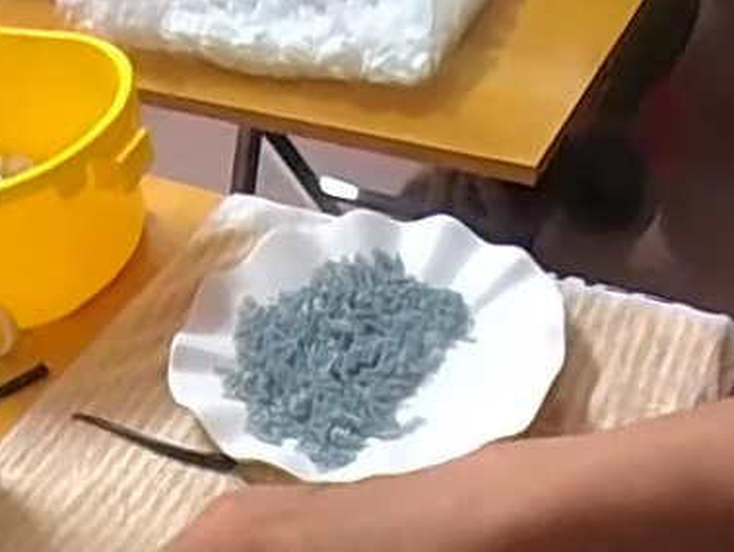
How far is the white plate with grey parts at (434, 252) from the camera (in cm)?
55.0
